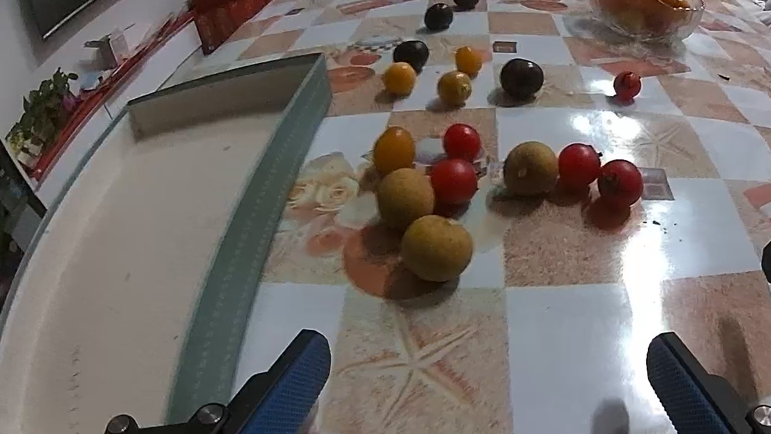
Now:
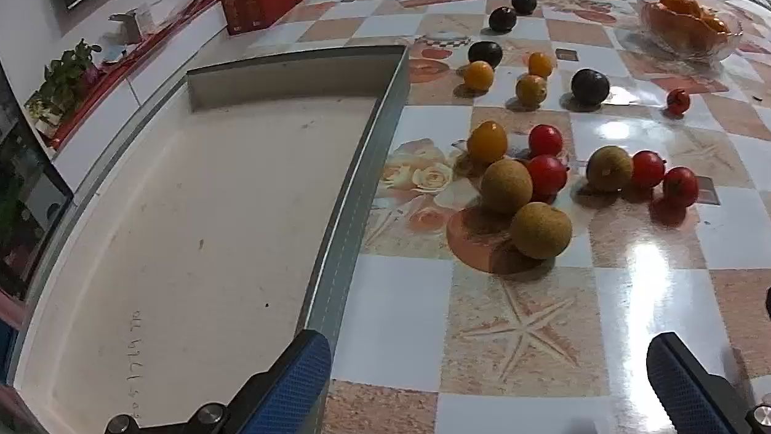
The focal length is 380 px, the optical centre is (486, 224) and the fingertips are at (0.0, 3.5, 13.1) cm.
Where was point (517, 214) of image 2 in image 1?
[407, 230]
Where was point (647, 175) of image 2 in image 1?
[578, 172]
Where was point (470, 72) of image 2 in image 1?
[390, 75]
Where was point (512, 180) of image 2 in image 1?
[402, 192]
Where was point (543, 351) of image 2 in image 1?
[435, 389]
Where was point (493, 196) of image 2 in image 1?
[386, 211]
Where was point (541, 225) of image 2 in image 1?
[429, 242]
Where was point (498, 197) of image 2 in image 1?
[389, 213]
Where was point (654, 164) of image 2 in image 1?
[586, 159]
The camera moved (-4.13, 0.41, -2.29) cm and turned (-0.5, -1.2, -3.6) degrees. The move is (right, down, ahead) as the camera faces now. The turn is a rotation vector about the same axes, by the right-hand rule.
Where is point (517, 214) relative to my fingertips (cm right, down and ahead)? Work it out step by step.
Same point in image 1: (407, 230)
Lens distortion: small
Without the rotation = (407, 230) rotated by (0.5, 1.2, 3.6) degrees = (415, 222)
Shift in x = 415 - 517 = -102 px
Pixels from centre = 415 - 486 = -71 px
Depth = (focal length · move right - pixels from centre · move ahead) / shift = (380 · (-4.13) - (-71) · (-2.29)) / (-102) = (-1569.4 - 162.59) / (-102) = -1731.99 / (-102) = 17.0 cm
Right of the camera = (x - centre x) · depth / focal length = (517 - 486) · 17.0 / 380 = 1.4 cm
Down from the camera = (y - centre y) · depth / focal length = (214 - 224) · 17.0 / 380 = -0.4 cm
Offset = (right, down, depth) - fingertips = (1.4, -0.4, 17.0) - (0.0, 3.5, 13.1) = (1.4, -3.9, 3.9) cm
Is that point where the fingertips would close? no
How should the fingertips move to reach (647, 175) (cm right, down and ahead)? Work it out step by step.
Same point in image 1: (578, 172)
Lens distortion: too large to triangulate
Depth ≈ 19.6 cm
Right of the camera ≈ 8.9 cm
Down from the camera ≈ -2.7 cm
Offset = (right, down, depth) - fingertips = (8.9, -2.7, 19.6) - (0.0, 3.5, 13.1) = (8.9, -6.2, 6.5) cm
Is that point where the fingertips would close? no
